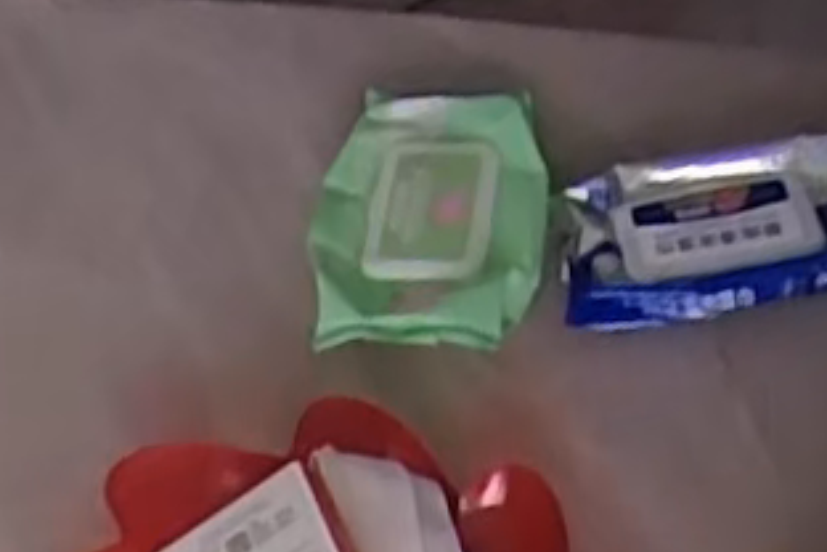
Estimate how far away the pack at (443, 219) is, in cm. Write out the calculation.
Edge pixels: (429, 94), (429, 345)
Physical span ≈ 12.5 cm
Apparent span = 345 - 94 = 251 px
Focal length ≈ 1500 px
Distance = focal length × physical span / apparent span = 1500 × 12.5 / 251 = 74.7 cm
